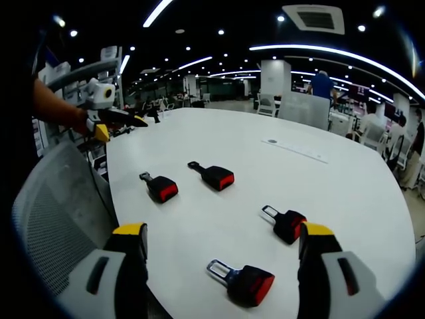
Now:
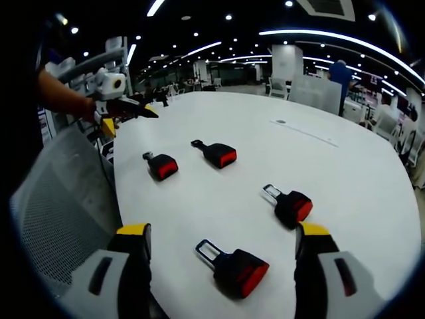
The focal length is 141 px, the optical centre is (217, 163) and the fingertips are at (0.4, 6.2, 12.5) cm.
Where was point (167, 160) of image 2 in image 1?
[166, 183]
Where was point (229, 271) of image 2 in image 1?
[240, 284]
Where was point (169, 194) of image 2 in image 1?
[172, 217]
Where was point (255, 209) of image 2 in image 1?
[255, 228]
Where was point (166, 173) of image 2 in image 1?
[167, 195]
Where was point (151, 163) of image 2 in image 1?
[150, 185]
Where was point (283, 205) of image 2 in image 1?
[281, 224]
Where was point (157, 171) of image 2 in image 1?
[157, 194]
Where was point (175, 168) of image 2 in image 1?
[176, 191]
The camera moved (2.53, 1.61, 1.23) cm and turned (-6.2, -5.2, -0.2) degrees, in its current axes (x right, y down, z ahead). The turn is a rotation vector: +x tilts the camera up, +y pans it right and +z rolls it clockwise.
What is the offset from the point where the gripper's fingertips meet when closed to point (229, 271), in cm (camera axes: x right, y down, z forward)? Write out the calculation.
In image 1: (240, 284)
Lens distortion: too large to triangulate
Estimated depth: about 11.0 cm
Right of the camera: about 1.2 cm
Down from the camera: about 10.9 cm
Offset = (right, down, depth) - fingertips = (1.2, 10.9, 11.0) - (0.4, 6.2, 12.5) = (0.8, 4.7, -1.5) cm
If I closed now, would that point be between the fingertips? no
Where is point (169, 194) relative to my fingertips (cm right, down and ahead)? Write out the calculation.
In image 1: (172, 217)
Lens distortion: too large to triangulate
Estimated depth: about 24.0 cm
Right of the camera: about -8.6 cm
Down from the camera: about 5.7 cm
Offset = (right, down, depth) - fingertips = (-8.6, 5.7, 24.0) - (0.4, 6.2, 12.5) = (-9.0, -0.5, 11.5) cm
If I closed now, would that point be between the fingertips? no
